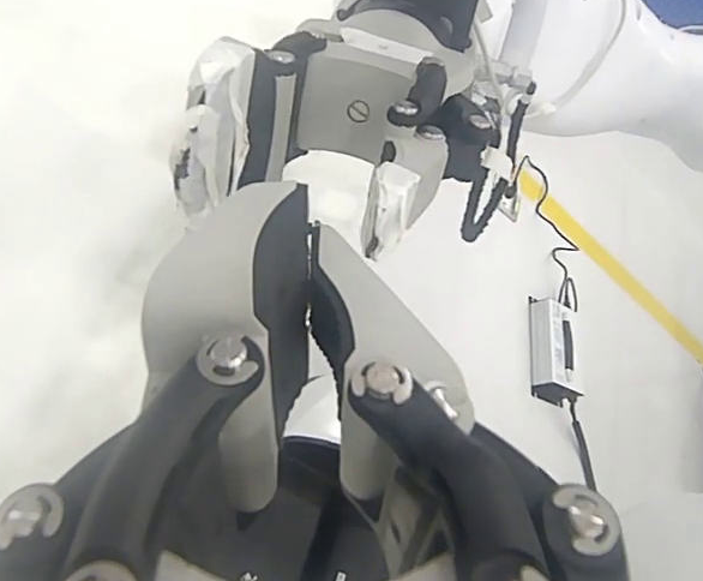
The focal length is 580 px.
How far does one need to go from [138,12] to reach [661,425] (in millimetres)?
2097

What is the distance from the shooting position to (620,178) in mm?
2378

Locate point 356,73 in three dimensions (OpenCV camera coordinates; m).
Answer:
(0.002, -0.081, 0.209)

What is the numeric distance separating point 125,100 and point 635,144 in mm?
2740

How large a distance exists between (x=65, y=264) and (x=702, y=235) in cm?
307.9

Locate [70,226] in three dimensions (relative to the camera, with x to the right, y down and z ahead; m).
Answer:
(-0.159, -0.036, 0.312)

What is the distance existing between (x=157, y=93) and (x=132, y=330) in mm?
165

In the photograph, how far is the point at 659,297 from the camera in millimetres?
2275

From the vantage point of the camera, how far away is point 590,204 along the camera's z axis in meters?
2.14

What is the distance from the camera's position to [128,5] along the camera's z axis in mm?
374

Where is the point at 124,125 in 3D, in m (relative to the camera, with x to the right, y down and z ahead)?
(-0.145, -0.105, 0.350)

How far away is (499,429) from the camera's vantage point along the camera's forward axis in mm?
1487

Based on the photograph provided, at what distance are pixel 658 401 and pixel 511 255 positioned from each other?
0.80 meters

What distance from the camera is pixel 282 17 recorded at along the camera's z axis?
18.81 inches

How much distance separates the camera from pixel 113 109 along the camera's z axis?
1.139ft

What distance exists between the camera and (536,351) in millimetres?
1633

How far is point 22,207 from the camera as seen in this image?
0.975 ft

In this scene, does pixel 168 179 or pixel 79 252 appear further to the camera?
pixel 168 179

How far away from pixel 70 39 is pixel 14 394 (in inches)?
8.68
